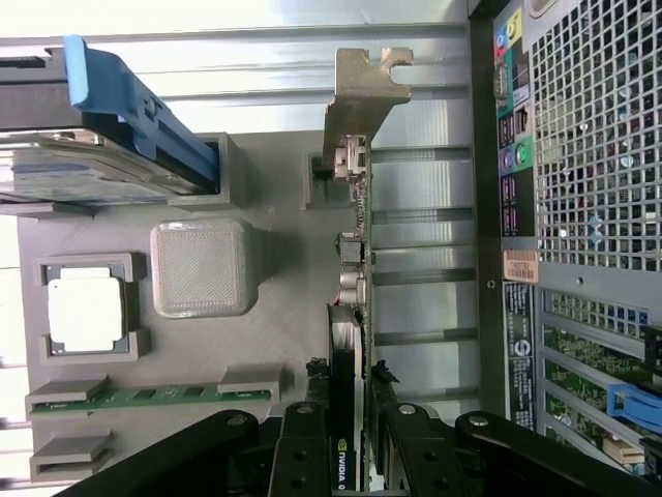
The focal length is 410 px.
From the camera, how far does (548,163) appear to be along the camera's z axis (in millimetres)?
200

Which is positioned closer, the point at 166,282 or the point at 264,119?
the point at 166,282

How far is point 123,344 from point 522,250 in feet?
0.787

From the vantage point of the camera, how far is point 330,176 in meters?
0.239

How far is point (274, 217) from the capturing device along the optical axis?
0.851 ft

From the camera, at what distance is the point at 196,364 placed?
259mm

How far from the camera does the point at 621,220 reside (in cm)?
15.5

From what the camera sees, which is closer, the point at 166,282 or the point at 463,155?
the point at 166,282

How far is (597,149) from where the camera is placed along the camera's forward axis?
166mm

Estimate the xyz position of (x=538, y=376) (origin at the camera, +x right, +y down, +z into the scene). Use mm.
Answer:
(131, 77, 254)

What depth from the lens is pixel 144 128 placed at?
0.410 ft

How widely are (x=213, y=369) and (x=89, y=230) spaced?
0.381 feet

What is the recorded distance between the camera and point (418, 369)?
0.889ft

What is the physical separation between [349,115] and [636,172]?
109 mm

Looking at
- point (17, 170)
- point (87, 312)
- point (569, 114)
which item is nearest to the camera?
point (17, 170)

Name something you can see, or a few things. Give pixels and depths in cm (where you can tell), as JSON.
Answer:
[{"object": "silvery metal end bracket", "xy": [364, 98], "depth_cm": 11.3}, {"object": "gpu", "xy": [352, 269]}]

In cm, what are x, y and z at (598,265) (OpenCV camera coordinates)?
(11.2, 0.5, 16.8)

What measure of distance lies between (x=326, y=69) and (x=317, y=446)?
0.239 m
